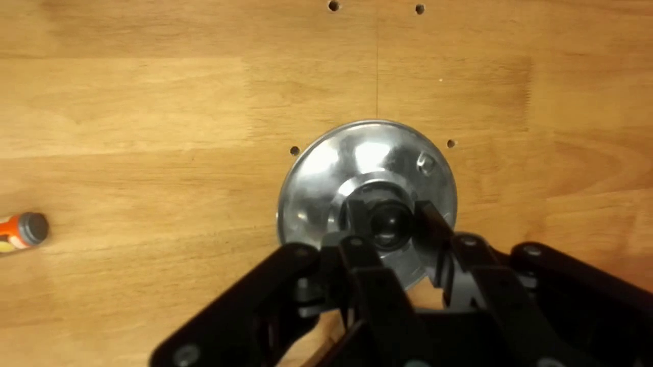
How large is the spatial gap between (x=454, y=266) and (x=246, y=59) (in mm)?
276

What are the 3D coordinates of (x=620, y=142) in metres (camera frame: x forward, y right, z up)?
(0.425, 0.332, 0.049)

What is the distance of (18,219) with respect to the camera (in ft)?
1.012

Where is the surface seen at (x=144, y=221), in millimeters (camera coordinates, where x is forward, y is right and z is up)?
(349, -170, -34)

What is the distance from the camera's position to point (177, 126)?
337 millimetres

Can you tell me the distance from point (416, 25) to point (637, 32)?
0.253m

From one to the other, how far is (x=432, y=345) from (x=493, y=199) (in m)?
0.371

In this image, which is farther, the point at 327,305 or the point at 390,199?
the point at 390,199

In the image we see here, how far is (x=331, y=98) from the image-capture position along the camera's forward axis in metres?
0.355

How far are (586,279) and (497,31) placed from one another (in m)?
0.334

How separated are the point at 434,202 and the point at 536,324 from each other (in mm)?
117

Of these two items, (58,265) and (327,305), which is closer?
(327,305)

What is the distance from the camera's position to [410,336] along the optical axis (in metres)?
0.075

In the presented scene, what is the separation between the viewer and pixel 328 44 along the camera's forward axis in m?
0.345

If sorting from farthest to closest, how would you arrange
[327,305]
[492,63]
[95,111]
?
[492,63] → [95,111] → [327,305]

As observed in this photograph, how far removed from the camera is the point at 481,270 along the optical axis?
0.104m

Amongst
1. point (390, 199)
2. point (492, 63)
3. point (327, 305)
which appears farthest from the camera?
point (492, 63)

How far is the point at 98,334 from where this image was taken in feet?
1.192

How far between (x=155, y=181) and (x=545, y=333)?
0.336 meters

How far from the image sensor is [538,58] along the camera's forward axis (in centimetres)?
38.5

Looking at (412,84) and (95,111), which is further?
(412,84)

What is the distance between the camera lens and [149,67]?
32.3 cm

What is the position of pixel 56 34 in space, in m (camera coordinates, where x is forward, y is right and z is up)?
(0.307, -0.222, 0.124)
